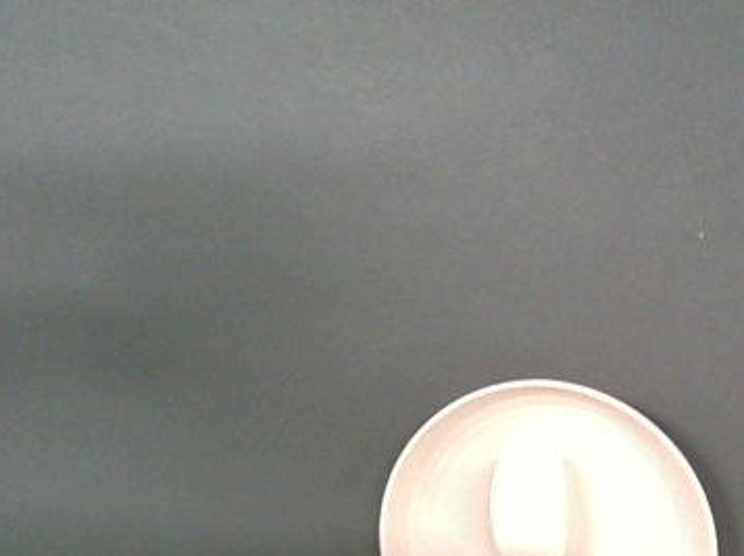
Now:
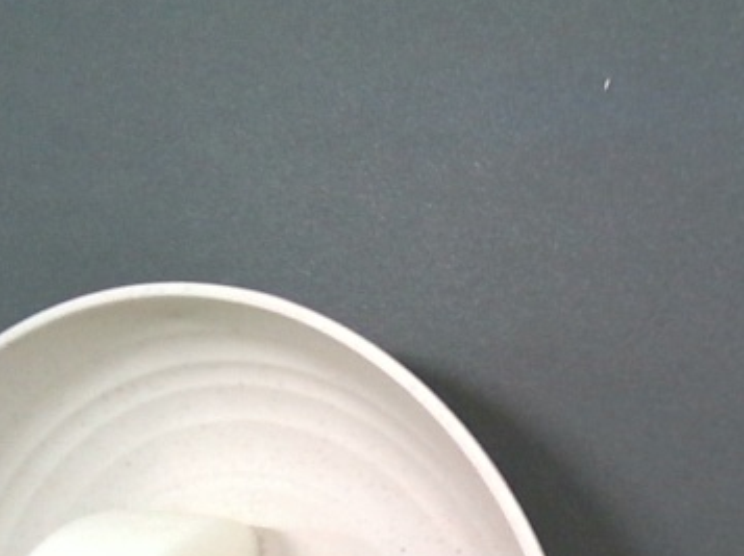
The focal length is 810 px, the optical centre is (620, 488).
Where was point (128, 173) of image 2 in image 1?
[474, 258]
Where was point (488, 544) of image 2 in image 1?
[643, 427]
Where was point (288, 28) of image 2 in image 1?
[552, 200]
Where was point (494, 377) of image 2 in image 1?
[643, 358]
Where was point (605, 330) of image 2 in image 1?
[689, 341]
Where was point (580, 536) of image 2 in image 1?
[676, 423]
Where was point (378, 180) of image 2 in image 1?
[593, 272]
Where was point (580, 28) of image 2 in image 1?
[683, 214]
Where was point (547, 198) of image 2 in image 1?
[667, 286]
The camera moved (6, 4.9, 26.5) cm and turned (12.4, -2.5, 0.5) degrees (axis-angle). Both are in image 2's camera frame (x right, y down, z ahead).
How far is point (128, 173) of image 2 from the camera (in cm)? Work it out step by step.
In image 1: (474, 258)
Lens distortion: small
Without the rotation = (474, 258) rotated by (-12.4, 2.5, -0.5) degrees = (514, 441)
Disparity in x = 514 − 128 = 386 px
Pixels from centre = 514 − 620 = -106 px
Depth = (focal length × move right − pixels from centre × move ahead) / disparity = (810 × 6 − (-106) × 26.5) / 386 = (4860 − (-2809)) / 386 = 7669 / 386 = 19.9 cm
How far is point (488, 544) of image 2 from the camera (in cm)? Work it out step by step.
In image 1: (643, 427)
Lens distortion: small
Without the rotation = (643, 427) rotated by (-12.4, 2.5, -0.5) degrees = (679, 603)
Disparity in x = 679 − 488 = 191 px
Pixels from centre = 679 − 620 = 59 px
Depth = (focal length × move right − pixels from centre × move ahead) / disparity = (810 × 6 − 59 × 26.5) / 191 = (4860 − 1563.5) / 191 = 3296.5 / 191 = 17.3 cm
